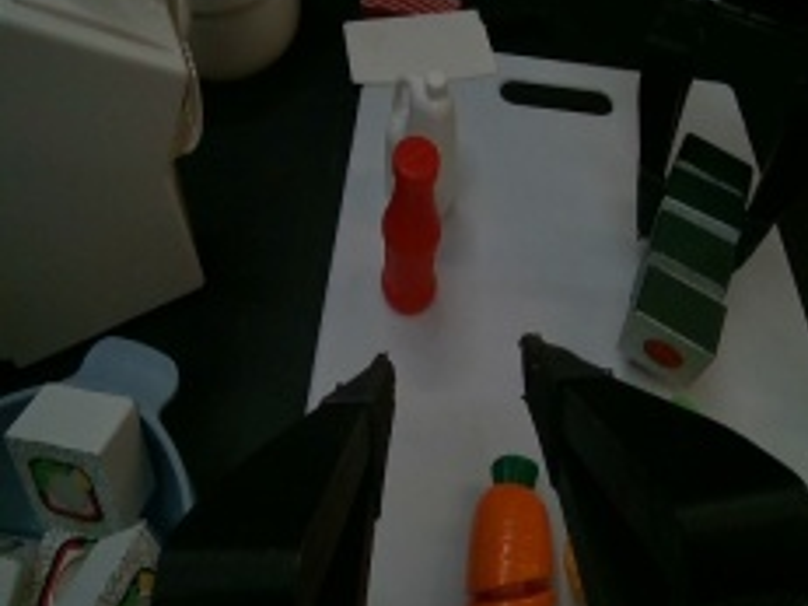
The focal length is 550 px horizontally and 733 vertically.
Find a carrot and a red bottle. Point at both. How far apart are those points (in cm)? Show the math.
Carrot: pixel (512, 548), depth ~ 22.2 cm
Red bottle: pixel (410, 229), depth ~ 27.5 cm
Difference across the image ~ 11.0 cm
Depth difference = 27.5 - 22.2 = 5.3 cm
Straight-line distance = sqrt(difference across the image**2 + depth difference**2) = sqrt(11.0**2 + 5.3**2) = 12.2 cm
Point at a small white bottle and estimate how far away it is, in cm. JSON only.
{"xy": [421, 103], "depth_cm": 29.8}
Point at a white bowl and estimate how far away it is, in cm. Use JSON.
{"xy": [236, 33], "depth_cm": 36.9}
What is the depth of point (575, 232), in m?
0.353
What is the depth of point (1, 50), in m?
0.201
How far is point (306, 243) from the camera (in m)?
0.336
